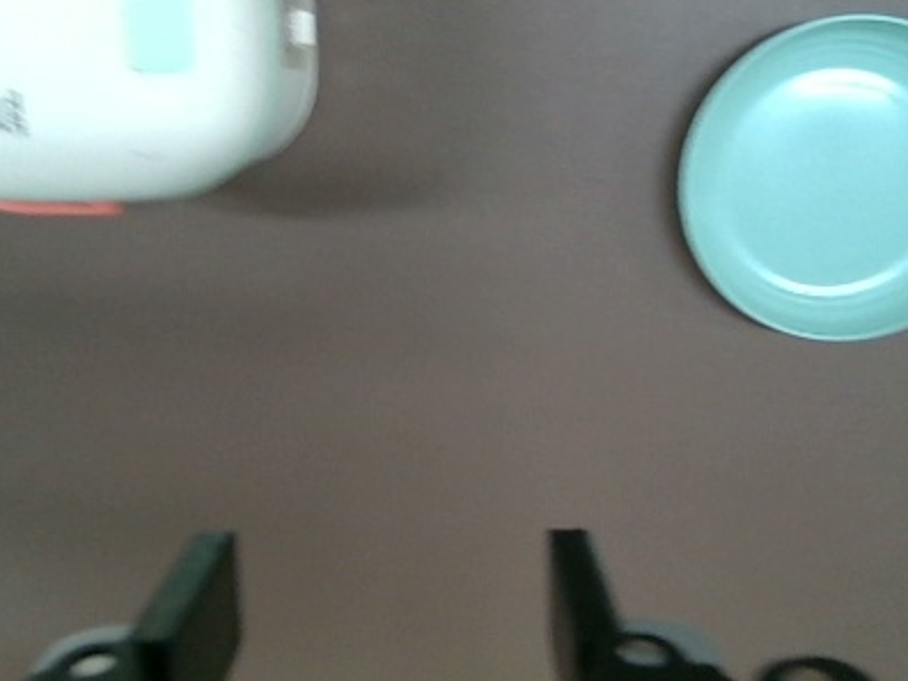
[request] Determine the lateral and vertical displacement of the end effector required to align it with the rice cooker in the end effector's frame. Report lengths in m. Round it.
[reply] Left: 0.15 meters, up: 0.12 meters
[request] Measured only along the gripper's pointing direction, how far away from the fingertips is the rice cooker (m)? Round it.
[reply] About 0.24 meters
